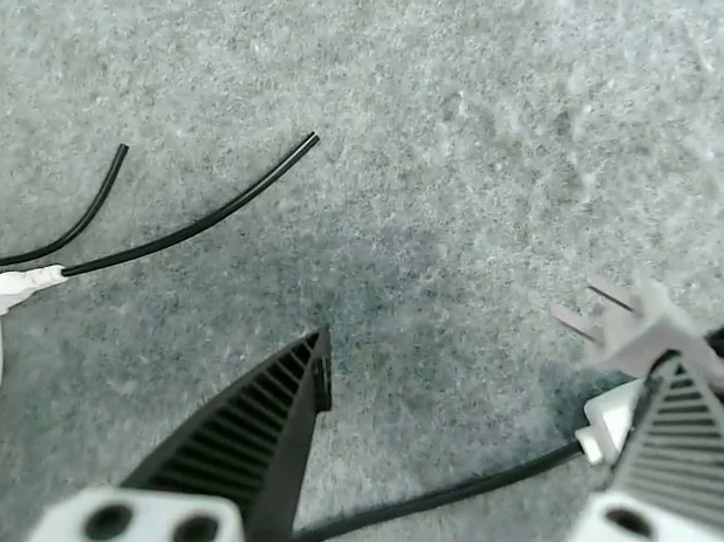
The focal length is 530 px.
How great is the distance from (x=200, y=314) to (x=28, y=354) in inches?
3.19

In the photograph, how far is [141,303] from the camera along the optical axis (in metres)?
0.23

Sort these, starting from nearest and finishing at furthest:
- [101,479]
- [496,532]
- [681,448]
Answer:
1. [681,448]
2. [496,532]
3. [101,479]

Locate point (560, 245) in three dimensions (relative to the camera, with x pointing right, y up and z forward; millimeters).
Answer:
(81, 11, 216)

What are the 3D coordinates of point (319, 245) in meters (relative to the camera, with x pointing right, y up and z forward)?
(-0.019, 0.011, 0.228)

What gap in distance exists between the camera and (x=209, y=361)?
0.23 m

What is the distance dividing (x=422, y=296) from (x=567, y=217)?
0.07 metres

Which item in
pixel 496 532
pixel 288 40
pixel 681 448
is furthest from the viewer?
pixel 288 40

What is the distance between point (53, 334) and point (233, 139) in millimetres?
118

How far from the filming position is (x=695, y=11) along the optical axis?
0.23 metres

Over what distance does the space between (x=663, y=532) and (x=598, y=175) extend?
17.7 centimetres

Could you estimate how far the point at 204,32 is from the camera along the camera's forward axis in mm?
252

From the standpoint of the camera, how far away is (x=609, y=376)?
208 millimetres

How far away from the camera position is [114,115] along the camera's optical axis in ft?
0.82

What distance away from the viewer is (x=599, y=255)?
0.703 ft

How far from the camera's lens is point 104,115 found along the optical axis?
25.2cm

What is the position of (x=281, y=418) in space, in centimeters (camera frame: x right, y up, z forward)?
(-1.5, -2.8, 10.2)

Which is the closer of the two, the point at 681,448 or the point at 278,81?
the point at 681,448

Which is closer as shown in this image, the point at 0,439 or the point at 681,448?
the point at 681,448

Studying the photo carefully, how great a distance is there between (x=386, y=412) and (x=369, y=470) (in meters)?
0.02

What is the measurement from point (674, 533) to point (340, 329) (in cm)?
16.2

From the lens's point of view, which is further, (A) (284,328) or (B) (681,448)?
(A) (284,328)

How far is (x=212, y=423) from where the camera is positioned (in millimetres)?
95
